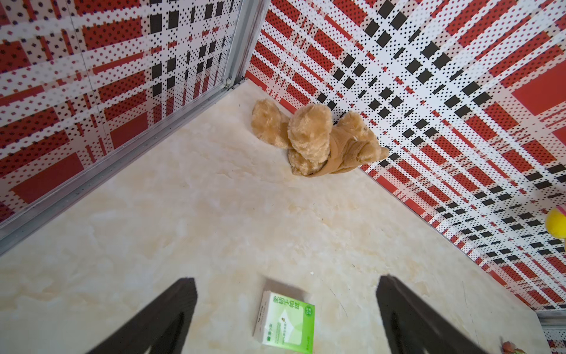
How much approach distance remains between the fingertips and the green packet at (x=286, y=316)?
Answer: Close to 91 mm.
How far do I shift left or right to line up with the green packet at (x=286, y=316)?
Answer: For the green packet at (x=286, y=316): 1 mm to the right.
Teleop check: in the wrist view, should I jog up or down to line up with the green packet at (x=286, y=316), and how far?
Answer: Nudge it 186 mm down.
